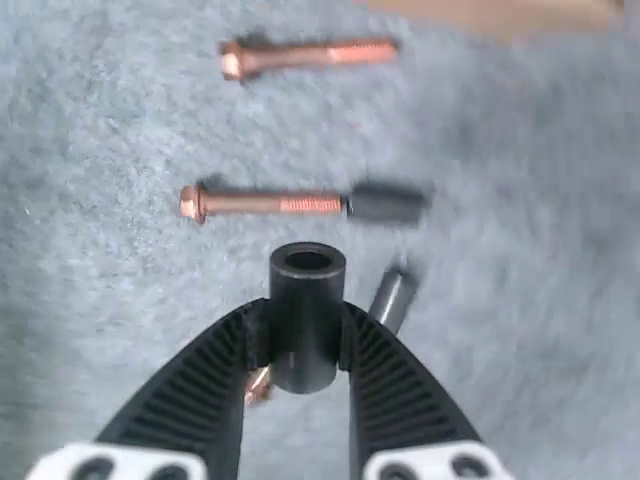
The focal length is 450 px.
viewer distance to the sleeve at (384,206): 21 cm
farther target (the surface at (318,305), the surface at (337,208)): the surface at (337,208)
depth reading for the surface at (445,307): 24 cm
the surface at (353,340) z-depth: 11 cm
